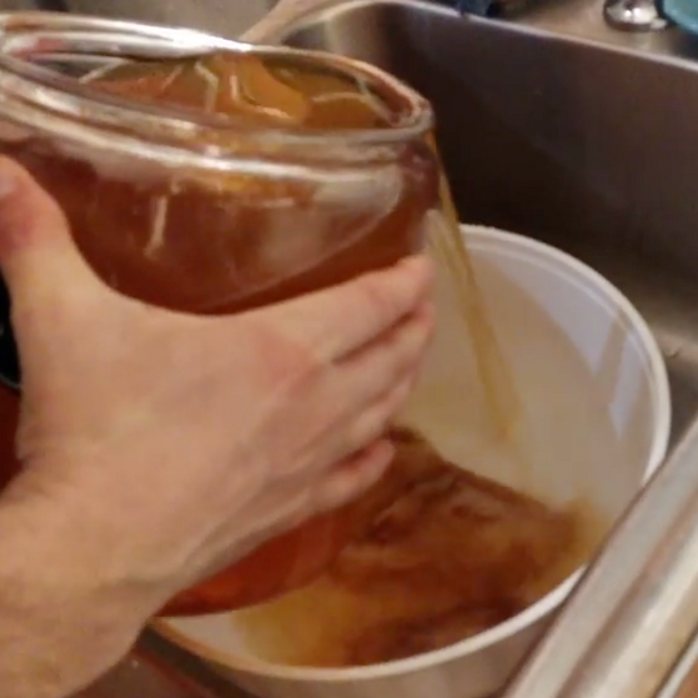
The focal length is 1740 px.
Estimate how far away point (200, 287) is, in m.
0.570
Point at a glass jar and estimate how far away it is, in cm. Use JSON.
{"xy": [154, 229], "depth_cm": 56.3}
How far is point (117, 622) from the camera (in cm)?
54.8
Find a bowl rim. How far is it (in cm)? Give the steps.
Location: (552, 596)
Endpoints: (327, 682), (634, 307)
Apparent size = sqrt((634 - 327)**2 + (682 - 307)**2) = 485 px
Actual size ~ 19.0 cm
Distance from the camera = focal length * actual size / apparent size = 1740 * 19.0 / 485 = 68.2 cm
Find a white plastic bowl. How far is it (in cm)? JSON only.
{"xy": [628, 413], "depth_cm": 81.8}
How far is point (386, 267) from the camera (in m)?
0.598
